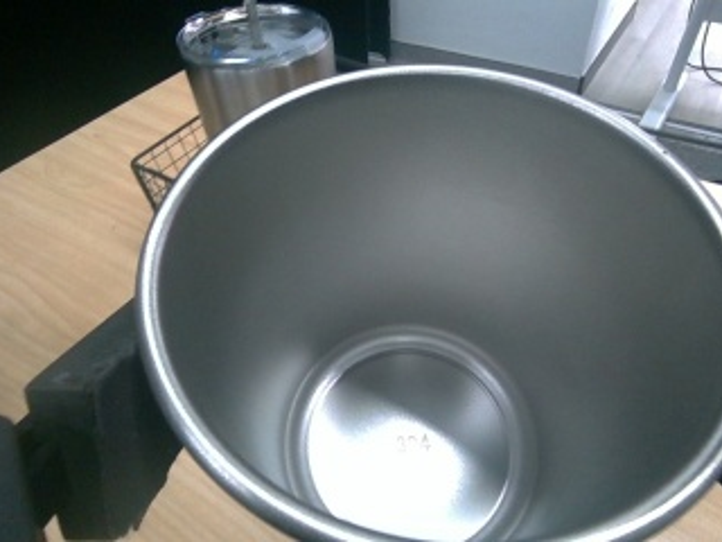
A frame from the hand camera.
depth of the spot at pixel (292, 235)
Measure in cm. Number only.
9.8
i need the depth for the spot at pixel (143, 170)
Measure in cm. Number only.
35.0
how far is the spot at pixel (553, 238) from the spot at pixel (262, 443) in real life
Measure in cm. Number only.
6.9
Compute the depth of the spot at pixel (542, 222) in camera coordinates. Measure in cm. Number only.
9.6
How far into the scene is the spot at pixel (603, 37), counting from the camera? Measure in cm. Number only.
169.9
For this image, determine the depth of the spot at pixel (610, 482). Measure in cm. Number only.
7.6
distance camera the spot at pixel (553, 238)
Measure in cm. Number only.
9.6
